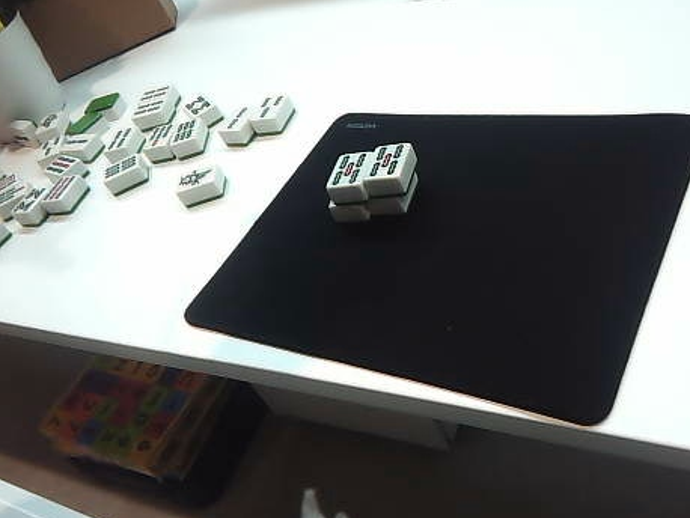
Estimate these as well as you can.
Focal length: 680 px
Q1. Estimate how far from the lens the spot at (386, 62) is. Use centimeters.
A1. 78.7 cm

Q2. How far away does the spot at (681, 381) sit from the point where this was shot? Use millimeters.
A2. 382 mm

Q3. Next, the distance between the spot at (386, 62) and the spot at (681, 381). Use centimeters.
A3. 52.2 cm

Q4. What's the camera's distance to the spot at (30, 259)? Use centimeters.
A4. 77.4 cm

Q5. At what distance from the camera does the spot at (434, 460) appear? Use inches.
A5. 46.4 in

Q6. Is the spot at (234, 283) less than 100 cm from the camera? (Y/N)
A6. Y

